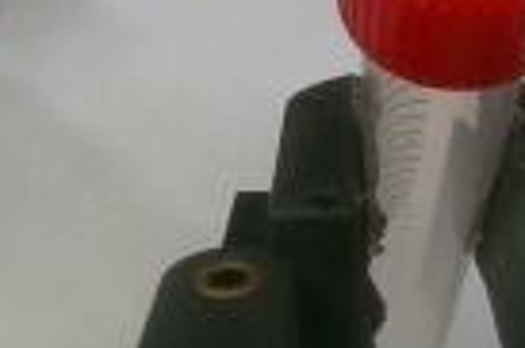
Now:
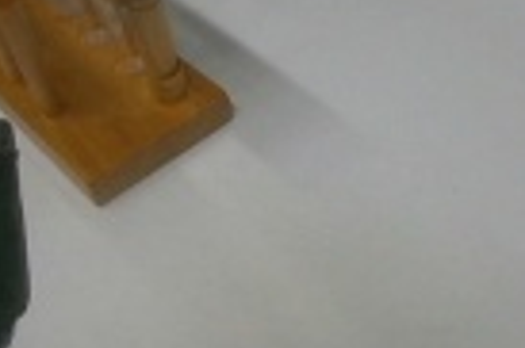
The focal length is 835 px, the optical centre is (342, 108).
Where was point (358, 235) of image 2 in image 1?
[123, 137]
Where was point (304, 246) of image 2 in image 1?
[65, 153]
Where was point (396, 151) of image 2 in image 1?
[167, 48]
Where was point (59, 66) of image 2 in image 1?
out of view
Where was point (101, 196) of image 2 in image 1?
out of view
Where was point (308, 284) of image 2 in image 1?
[68, 192]
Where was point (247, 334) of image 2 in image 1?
[0, 248]
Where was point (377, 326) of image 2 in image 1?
[139, 230]
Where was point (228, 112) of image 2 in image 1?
out of view
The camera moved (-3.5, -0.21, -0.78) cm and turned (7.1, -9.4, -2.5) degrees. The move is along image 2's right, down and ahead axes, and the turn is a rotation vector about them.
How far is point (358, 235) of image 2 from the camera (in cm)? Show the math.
In image 1: (123, 137)
Lens distortion: small
With the camera's turn undone = (123, 137) rotated by (-7.1, 9.4, 2.5) degrees = (260, 233)
Shift in x = 260 - 358 = -98 px
Pixels from centre = 260 - 342 = -82 px
Depth = (focal length · move right - pixels from centre · move ahead) / shift = (835 · (-3.5) - (-82) · (-0.78)) / (-98) = (-2922.5 - 63.96) / (-98) = -2986.46 / (-98) = 30.5 cm
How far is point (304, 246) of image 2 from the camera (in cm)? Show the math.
In image 1: (65, 153)
Lens distortion: small
With the camera's turn undone = (65, 153) rotated by (-7.1, 9.4, 2.5) degrees = (204, 245)
Shift in x = 204 - 304 = -100 px
Pixels from centre = 204 - 342 = -138 px
Depth = (focal length · move right - pixels from centre · move ahead) / shift = (835 · (-3.5) - (-138) · (-0.78)) / (-100) = (-2922.5 - 107.64) / (-100) = -3030.14 / (-100) = 30.3 cm
